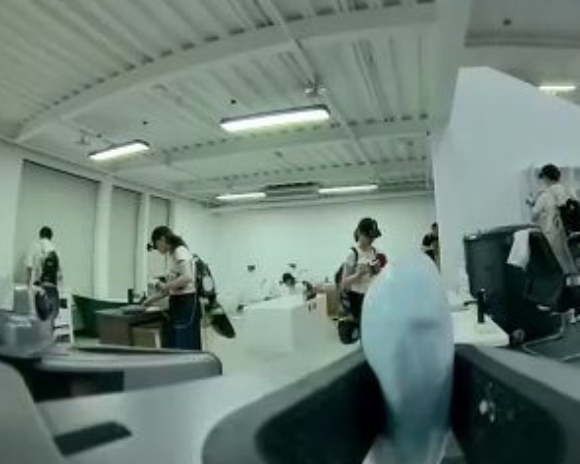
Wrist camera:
(1) Say the depth of pixel 470,341. [cm] Tell me briefly.
Solution: About 108cm from the camera.
(2) Estimate how far from the lens pixel 557,105 is. [cm] Tell me briefly.
Solution: 254cm from the camera.
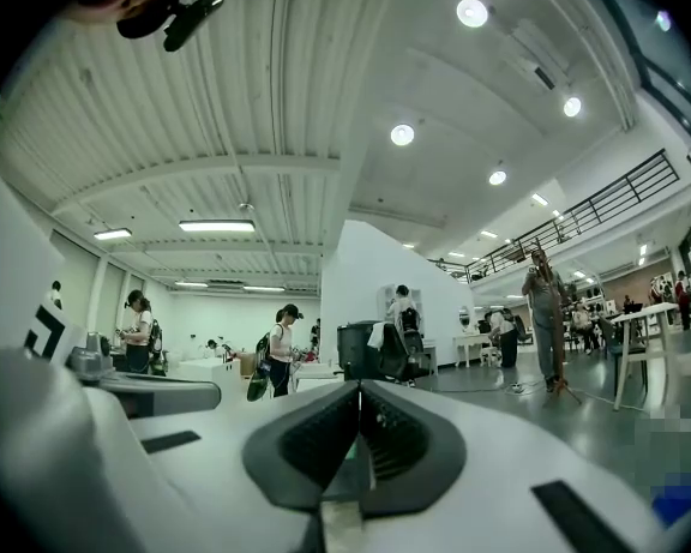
(3) Say the depth of pixel 390,144. [cm] Tell me briefly.
Solution: About 382cm from the camera.
(4) Estimate how far from the lens pixel 420,238 is. [cm] Tell me briefly.
Solution: 744cm from the camera.
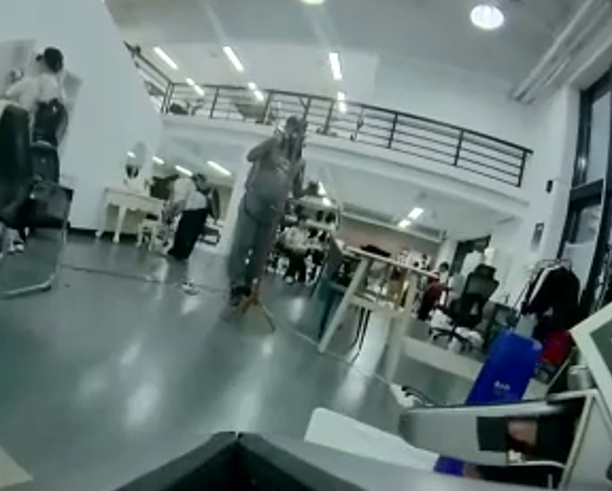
(5) Say the depth of pixel 94,347. [cm] Tell me briefly.
Solution: About 114cm from the camera.
(6) Estimate how far from the lens pixel 279,402 is. [cm] Tell me briefly.
Solution: 132cm from the camera.
